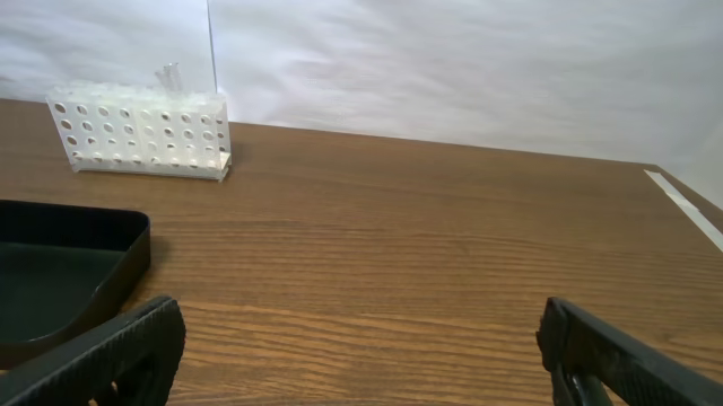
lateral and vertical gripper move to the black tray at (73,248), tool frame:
27 cm to the left, 12 cm down
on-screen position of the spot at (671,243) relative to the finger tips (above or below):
above
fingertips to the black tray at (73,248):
35 cm
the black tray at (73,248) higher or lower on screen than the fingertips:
higher
